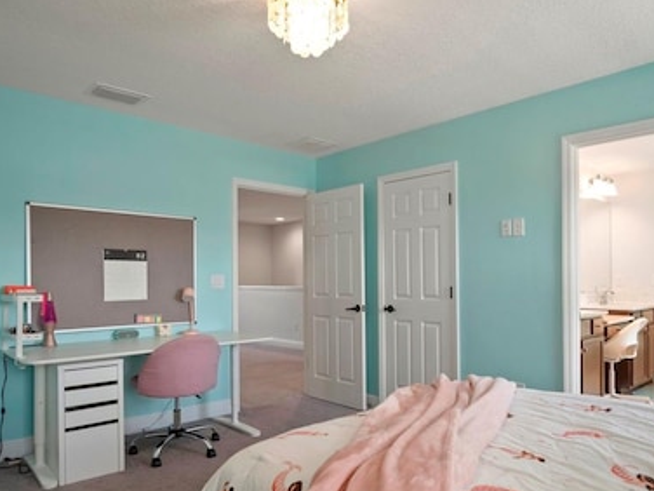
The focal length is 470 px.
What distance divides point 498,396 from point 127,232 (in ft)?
10.2

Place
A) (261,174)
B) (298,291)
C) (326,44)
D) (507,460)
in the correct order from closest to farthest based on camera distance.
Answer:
1. (507,460)
2. (326,44)
3. (261,174)
4. (298,291)

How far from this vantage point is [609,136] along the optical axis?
289cm

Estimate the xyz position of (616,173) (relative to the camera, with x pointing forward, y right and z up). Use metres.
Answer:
(5.19, 3.37, 0.83)

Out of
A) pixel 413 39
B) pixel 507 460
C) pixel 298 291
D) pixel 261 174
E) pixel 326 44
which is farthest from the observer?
pixel 298 291

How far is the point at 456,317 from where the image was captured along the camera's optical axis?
360 centimetres

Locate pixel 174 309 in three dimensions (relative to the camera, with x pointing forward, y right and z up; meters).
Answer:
(4.01, -1.25, -0.55)

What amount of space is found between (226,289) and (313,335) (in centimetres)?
104

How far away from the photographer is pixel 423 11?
90.3 inches

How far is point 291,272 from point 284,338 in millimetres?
1628

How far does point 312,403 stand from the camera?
451cm

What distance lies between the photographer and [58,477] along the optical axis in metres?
2.84

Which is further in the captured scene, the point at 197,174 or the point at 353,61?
the point at 197,174

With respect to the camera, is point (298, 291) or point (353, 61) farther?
point (298, 291)

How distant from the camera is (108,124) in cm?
381

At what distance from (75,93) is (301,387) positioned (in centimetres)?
345

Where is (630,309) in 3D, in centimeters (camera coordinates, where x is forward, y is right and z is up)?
(442, 309, -65)

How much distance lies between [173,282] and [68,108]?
146cm

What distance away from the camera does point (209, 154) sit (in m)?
4.30

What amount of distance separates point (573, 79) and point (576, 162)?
539 millimetres

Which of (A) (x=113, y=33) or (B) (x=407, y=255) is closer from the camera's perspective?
(A) (x=113, y=33)

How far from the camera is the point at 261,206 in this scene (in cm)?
782

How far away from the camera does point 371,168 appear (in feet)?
14.6
